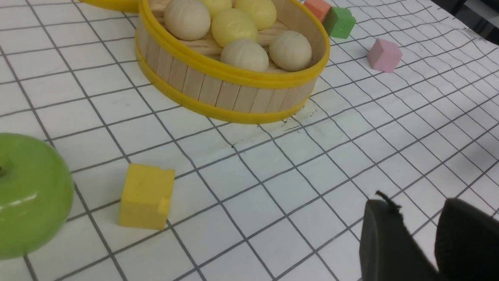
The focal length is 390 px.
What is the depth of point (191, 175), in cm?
34.4
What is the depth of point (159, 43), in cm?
37.6
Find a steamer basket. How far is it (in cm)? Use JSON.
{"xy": [237, 95], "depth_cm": 38.5}
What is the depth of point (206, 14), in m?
0.436
